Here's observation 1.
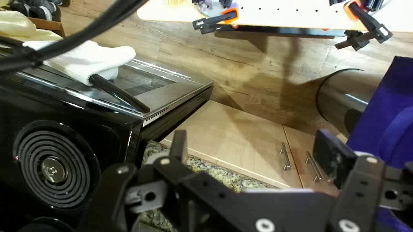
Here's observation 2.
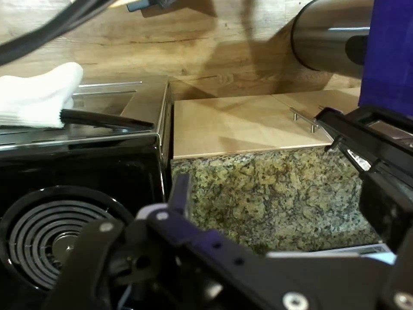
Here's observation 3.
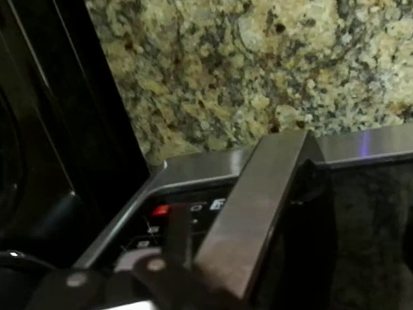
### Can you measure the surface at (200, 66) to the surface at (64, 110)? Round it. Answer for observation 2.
about 84 cm

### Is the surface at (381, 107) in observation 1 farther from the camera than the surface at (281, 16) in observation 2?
no

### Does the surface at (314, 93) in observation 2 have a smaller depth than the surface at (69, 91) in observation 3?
no

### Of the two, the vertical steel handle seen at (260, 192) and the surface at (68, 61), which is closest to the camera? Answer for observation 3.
the vertical steel handle seen at (260, 192)

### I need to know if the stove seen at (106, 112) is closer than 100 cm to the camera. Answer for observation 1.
yes

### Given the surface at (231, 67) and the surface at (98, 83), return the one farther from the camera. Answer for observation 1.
the surface at (231, 67)

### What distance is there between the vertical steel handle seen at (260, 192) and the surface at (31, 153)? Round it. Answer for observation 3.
about 25 cm

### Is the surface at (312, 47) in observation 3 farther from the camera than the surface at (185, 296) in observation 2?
yes

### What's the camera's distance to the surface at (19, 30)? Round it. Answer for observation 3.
about 34 cm

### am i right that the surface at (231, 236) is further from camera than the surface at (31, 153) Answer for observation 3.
no

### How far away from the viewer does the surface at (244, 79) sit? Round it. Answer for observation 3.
about 36 cm

